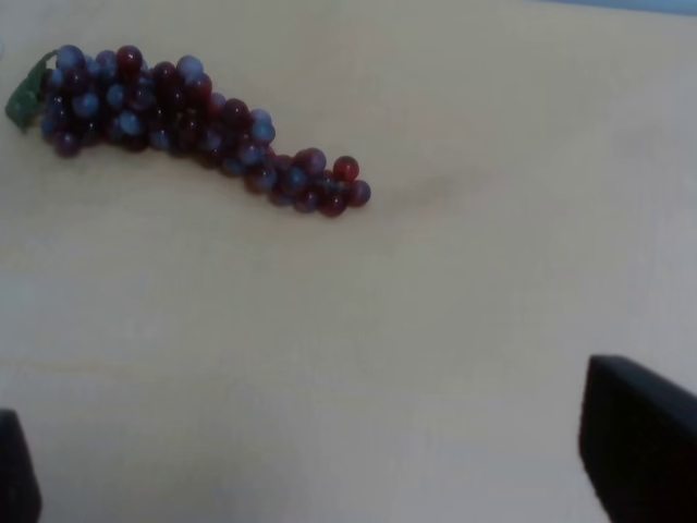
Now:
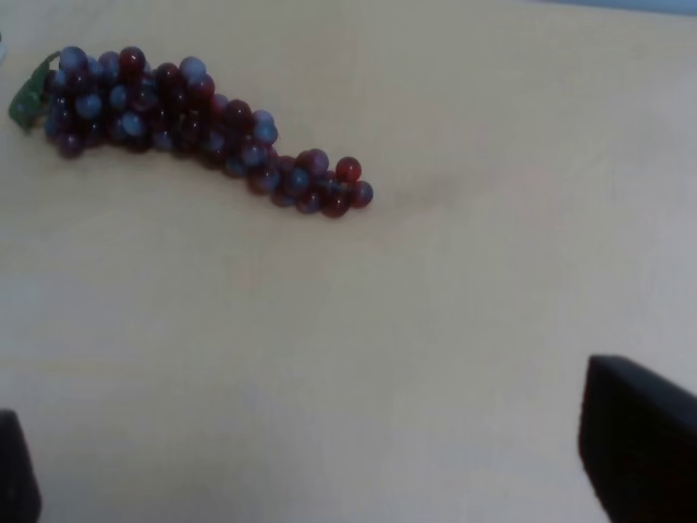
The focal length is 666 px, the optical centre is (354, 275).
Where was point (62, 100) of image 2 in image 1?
[59, 99]
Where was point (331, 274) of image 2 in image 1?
[329, 273]
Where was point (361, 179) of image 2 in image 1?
[358, 178]
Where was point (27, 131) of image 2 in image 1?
[24, 130]
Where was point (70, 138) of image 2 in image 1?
[67, 137]
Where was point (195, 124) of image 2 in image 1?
[192, 123]
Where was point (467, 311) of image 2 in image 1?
[465, 310]
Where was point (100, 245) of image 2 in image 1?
[97, 245]
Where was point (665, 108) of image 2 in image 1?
[664, 107]
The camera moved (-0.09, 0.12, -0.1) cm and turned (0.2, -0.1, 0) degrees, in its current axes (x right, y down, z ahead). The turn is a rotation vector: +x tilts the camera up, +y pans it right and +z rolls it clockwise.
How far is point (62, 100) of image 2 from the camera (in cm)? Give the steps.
Same point in image 1: (59, 99)
Lens distortion: small
Corrected for the turn = (59, 99) rotated by (-0.2, 0.1, 0) degrees = (61, 102)
Disparity in y = 102 - 100 = 2 px, too small to triangulate
Depth ≈ 49.3 cm
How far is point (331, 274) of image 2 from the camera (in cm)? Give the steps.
Same point in image 1: (329, 273)
Lens distortion: small
Corrected for the turn = (329, 273) rotated by (-0.2, 0.1, 0) degrees = (330, 275)
Disparity in x = 330 - 331 = -1 px, too small to triangulate
Depth ≈ 44.6 cm
